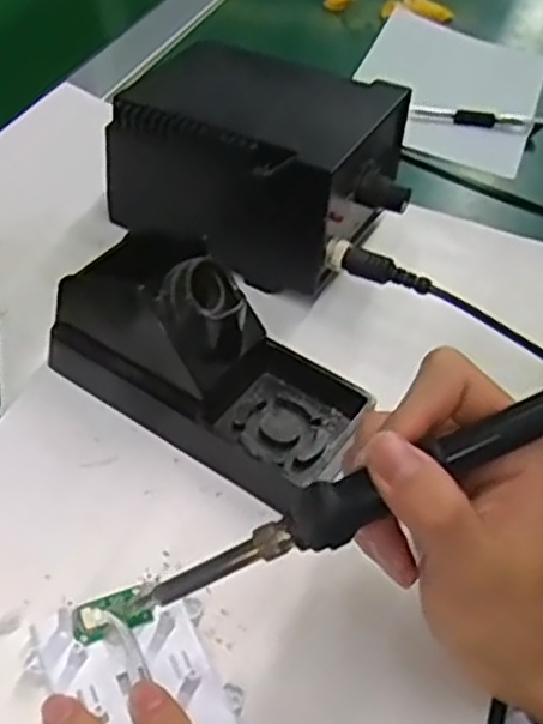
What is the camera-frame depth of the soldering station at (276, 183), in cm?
49.5
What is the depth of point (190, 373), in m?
0.354
